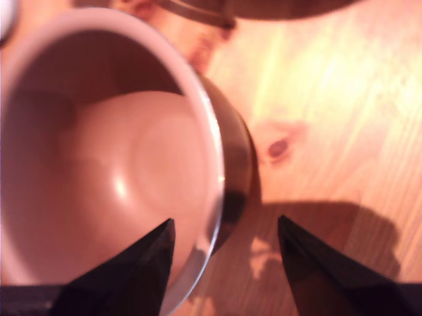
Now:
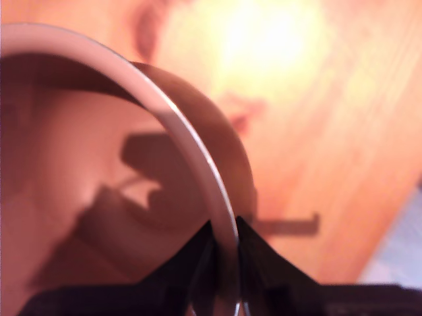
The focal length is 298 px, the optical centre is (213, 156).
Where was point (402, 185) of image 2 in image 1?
out of view
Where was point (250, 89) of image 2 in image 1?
[290, 114]
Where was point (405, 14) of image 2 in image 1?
out of view
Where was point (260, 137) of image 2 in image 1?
[305, 164]
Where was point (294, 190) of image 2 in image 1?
[353, 227]
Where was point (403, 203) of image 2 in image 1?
out of view
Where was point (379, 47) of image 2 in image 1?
out of view
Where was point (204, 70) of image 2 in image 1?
[244, 100]
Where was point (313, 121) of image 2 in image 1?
[368, 143]
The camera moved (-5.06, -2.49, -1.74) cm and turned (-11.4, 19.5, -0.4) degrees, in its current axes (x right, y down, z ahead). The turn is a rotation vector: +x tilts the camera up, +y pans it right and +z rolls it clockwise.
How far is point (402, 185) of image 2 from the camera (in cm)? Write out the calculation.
In image 1: out of view, so can't triangulate
Depth ≈ 26.2 cm
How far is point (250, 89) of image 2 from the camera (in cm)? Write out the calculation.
In image 1: (290, 114)
Lens distortion: small
With the camera's turn undone = (290, 114) rotated by (11.4, -19.5, 0.4) degrees = (188, 53)
Disparity in x = 188 - 250 = -62 px
Pixels from centre = 188 - 213 = -25 px
Depth = (focal length × move right - pixels from centre × move ahead) / disparity = (298 × (-5.06) - (-25) × (-1.74)) / (-62) = (-1507.88 - 43.5) / (-62) = -1551.38 / (-62) = 25.0 cm
